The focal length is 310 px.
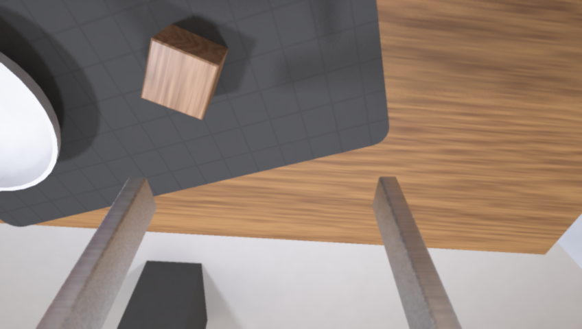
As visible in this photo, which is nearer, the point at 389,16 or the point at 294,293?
the point at 389,16

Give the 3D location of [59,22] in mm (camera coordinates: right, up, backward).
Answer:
(-152, 93, -203)

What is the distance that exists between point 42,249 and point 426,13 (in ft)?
5.818

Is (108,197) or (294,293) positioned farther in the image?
(294,293)

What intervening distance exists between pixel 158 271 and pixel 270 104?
1.414 metres

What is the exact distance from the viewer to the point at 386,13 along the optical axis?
0.667ft

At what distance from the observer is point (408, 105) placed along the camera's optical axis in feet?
0.793

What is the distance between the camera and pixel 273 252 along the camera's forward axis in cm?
143.3

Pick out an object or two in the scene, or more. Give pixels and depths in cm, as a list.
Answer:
- block (182, 70): 18.3 cm

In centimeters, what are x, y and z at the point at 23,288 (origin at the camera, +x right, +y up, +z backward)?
(-135.5, -62.8, -156.8)

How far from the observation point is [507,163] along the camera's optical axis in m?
0.276

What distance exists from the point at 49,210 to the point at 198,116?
0.703ft

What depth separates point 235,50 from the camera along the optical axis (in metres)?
0.215

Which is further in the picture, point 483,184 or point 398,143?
point 483,184

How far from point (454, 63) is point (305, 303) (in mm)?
1685

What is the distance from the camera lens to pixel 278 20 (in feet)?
0.670

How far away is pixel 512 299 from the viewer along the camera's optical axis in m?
1.691

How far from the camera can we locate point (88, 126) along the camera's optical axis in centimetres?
24.8
